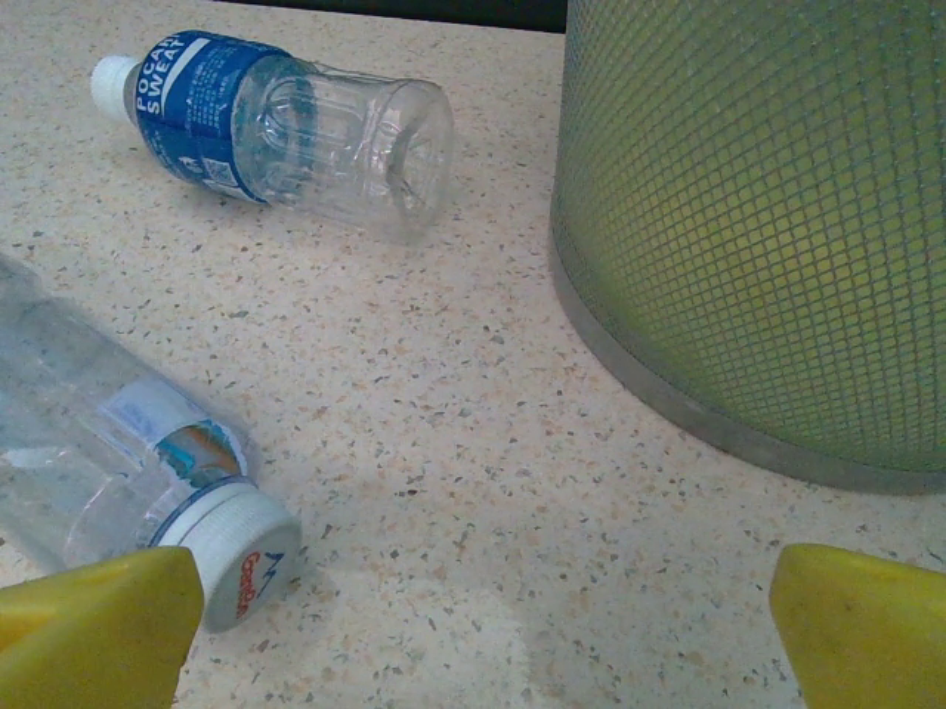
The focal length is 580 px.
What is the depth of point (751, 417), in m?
0.176
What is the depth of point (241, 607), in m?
0.141
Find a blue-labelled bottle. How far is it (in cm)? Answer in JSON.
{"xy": [257, 124], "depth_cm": 22.4}
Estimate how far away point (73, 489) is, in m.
0.138
